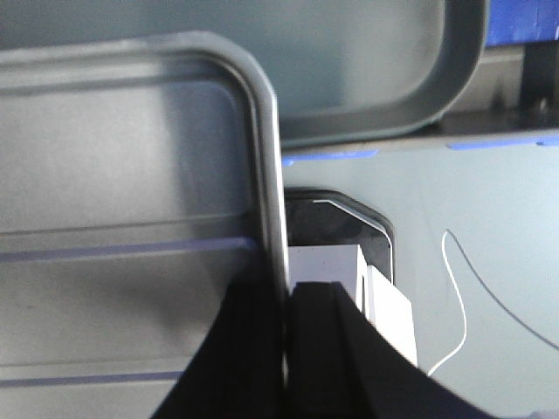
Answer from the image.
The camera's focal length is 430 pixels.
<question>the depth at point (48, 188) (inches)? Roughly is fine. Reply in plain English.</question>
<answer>Seen from the camera, point (48, 188) lies at a depth of 5 inches.</answer>
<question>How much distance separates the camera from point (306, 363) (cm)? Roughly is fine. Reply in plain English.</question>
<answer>The range from the camera to point (306, 363) is 8 centimetres.</answer>
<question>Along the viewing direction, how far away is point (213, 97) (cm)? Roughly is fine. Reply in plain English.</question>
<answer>Measured from the camera, point (213, 97) is 11 centimetres away.</answer>
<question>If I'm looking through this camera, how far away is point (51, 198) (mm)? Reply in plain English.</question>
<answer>The z-distance from the camera to point (51, 198) is 112 millimetres.</answer>
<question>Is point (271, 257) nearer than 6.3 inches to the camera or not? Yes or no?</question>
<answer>Yes</answer>
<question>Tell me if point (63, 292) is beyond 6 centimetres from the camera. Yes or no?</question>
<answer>Yes</answer>
